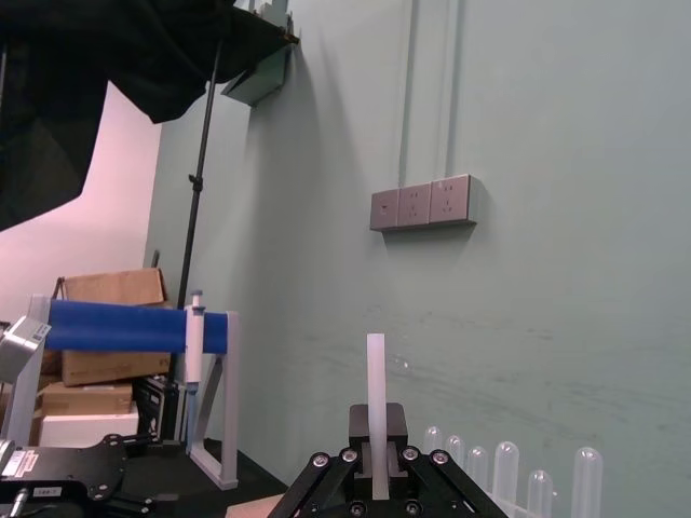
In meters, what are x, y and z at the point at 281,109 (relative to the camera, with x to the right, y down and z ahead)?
(-0.235, -0.538, 1.457)

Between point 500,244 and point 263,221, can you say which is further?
point 263,221

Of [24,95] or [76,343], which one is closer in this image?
[76,343]

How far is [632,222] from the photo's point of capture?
1.992 ft

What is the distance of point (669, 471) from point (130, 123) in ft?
9.27

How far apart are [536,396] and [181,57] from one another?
3.947 feet

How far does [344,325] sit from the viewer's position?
1.06 metres

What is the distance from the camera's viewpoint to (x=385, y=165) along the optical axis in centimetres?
102.0

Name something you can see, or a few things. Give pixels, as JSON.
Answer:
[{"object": "stirring rod", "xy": [374, 389]}]

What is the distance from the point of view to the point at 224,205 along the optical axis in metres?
1.72

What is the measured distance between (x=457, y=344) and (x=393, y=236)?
29.1 centimetres

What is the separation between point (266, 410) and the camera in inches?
50.54

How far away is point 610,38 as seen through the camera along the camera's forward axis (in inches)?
26.12

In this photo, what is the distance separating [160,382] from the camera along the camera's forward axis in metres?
1.68

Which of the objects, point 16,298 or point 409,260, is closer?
point 409,260

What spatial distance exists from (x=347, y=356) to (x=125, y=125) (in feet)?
7.26

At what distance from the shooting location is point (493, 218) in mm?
780

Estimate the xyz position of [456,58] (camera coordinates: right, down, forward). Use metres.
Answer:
(0.225, -0.439, 0.894)
